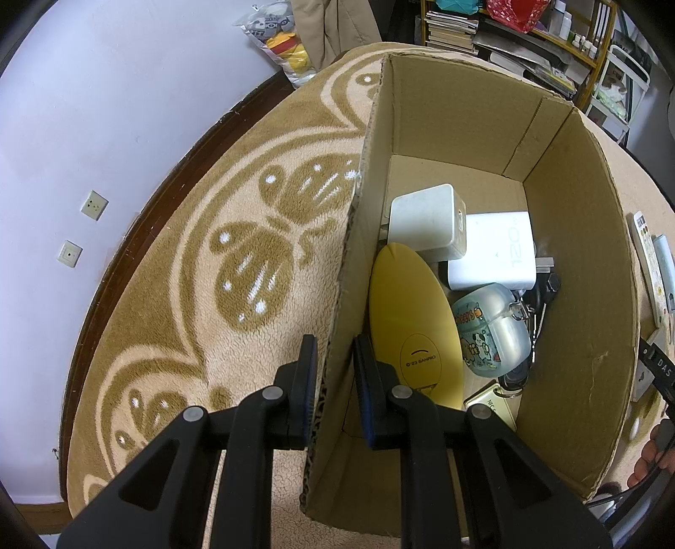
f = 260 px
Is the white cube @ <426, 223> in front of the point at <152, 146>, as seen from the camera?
Yes.
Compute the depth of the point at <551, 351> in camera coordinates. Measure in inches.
4.9 inches.
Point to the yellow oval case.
<411, 320>
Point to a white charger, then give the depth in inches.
<493, 253>, 5.6 inches
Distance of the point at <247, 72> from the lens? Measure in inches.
31.6 inches.
